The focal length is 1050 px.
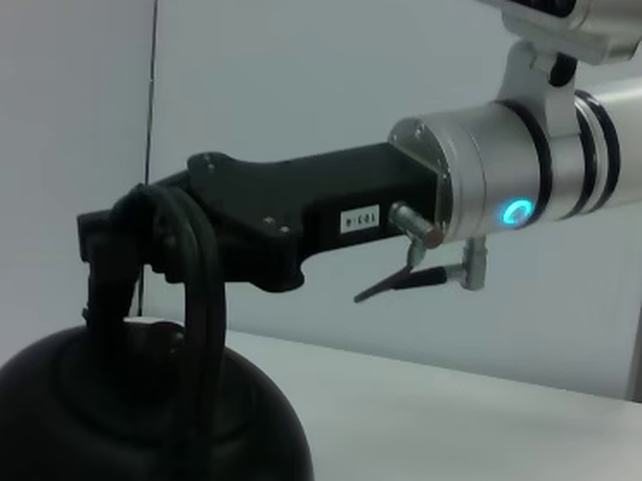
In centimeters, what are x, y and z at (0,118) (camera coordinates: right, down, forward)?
(-21.2, -8.1, 68.6)

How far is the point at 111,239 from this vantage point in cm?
37.1

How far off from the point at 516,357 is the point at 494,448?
16.1cm

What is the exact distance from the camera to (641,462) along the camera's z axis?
2.316 feet

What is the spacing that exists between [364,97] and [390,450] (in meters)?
0.304

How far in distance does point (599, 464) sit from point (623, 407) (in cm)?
12.2

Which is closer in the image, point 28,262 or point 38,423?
point 38,423

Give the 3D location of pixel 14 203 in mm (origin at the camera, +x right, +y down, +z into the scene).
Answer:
(-212, -26, 716)

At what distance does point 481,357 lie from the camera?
86.2cm

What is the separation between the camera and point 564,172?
45.1 centimetres

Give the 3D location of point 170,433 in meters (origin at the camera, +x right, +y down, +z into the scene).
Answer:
(-0.050, 0.064, 0.346)

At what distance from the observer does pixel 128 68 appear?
2.815 ft

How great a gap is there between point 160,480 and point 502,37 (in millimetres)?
565

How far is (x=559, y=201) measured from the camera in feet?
1.502

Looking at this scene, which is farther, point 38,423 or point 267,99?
point 267,99

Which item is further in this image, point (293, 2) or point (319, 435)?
point (293, 2)

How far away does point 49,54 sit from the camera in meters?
0.734

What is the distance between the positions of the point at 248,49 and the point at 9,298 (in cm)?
29.6

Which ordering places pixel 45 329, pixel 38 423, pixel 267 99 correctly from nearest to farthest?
1. pixel 38 423
2. pixel 45 329
3. pixel 267 99

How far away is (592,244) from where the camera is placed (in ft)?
2.715

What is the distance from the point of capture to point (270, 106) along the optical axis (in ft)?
2.883

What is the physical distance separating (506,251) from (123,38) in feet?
1.141

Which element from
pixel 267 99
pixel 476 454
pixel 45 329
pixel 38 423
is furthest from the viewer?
pixel 267 99
